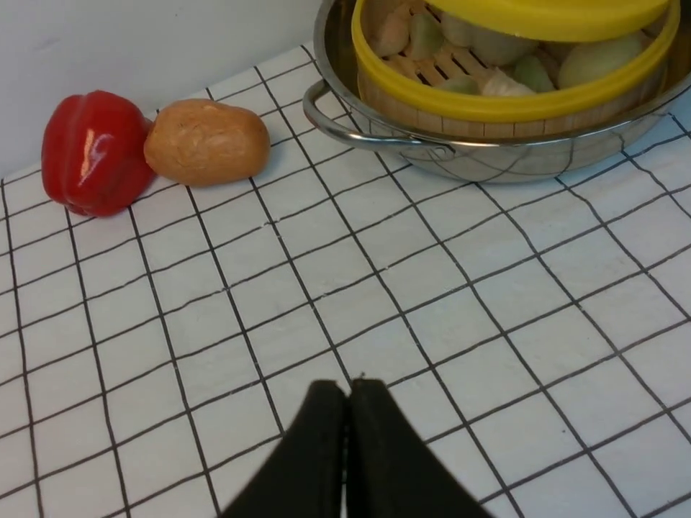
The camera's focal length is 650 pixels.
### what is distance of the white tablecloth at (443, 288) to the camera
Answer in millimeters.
411 millimeters.

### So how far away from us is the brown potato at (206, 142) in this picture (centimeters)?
45.6 centimeters.

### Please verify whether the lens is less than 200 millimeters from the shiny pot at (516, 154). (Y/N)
N.

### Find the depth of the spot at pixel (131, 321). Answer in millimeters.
432 millimeters.

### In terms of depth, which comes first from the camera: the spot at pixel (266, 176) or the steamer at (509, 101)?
The steamer at (509, 101).

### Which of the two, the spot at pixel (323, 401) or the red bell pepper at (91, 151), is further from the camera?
The red bell pepper at (91, 151).

